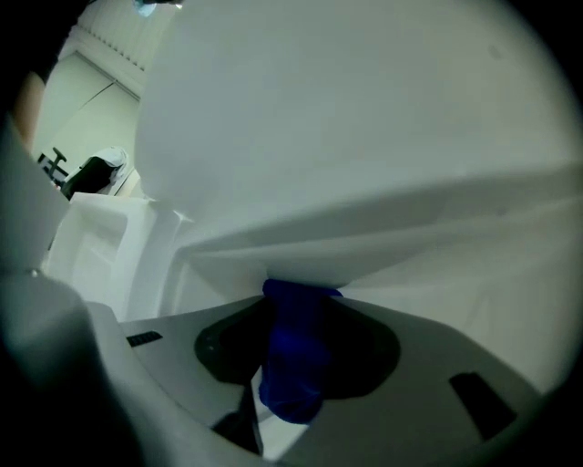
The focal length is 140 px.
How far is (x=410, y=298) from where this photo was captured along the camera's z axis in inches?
4.21

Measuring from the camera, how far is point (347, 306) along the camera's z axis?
3.03 inches

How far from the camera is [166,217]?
7.8cm
